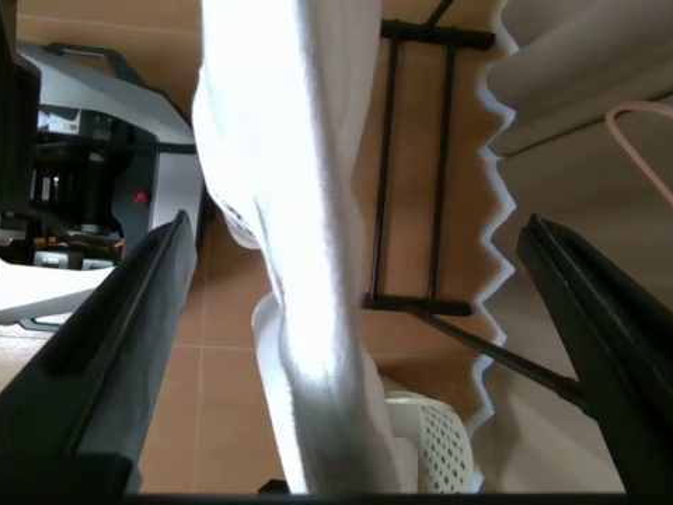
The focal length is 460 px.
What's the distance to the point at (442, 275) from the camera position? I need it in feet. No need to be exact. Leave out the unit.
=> 4
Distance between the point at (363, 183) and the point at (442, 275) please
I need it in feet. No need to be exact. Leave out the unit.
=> 1
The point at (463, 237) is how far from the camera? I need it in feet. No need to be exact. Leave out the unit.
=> 4
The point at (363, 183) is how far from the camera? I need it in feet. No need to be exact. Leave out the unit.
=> 4
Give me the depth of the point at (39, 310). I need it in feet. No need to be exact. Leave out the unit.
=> 3
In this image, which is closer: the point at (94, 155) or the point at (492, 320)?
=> point at (94, 155)
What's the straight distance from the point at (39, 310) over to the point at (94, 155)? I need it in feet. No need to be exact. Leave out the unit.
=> 1
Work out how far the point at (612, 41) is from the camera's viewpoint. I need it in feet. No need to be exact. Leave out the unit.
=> 3
